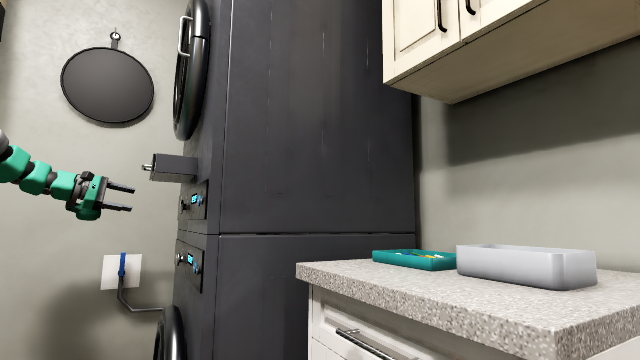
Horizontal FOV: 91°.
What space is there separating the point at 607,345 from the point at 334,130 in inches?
32.77

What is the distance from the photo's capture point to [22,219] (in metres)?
1.217

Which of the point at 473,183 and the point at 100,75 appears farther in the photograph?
the point at 100,75

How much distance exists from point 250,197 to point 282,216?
0.367 feet

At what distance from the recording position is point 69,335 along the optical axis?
4.091ft

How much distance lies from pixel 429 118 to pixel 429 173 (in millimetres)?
223

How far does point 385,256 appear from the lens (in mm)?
828

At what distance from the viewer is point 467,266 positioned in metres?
0.634

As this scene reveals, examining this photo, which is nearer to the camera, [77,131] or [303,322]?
[303,322]

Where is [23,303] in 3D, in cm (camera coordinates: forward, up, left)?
(119.1, -46.5, 111.7)

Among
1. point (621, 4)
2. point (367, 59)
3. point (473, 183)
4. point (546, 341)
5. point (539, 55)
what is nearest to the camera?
point (546, 341)

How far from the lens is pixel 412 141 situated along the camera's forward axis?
1347mm

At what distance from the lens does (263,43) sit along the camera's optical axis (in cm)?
97.0

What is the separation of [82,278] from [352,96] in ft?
4.255

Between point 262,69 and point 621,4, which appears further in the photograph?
point 262,69

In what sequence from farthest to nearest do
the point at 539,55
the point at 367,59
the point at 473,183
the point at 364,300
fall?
the point at 367,59, the point at 473,183, the point at 539,55, the point at 364,300

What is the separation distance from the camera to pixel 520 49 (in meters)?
0.810

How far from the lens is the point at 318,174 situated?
39.95 inches

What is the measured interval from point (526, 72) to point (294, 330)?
3.329 feet

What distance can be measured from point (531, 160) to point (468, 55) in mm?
366

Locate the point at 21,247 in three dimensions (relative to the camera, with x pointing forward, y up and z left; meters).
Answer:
(1.206, -0.257, 1.138)

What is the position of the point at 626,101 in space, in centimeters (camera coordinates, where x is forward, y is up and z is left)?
(75.5, 18.7, -73.2)

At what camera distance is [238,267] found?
33.71 inches
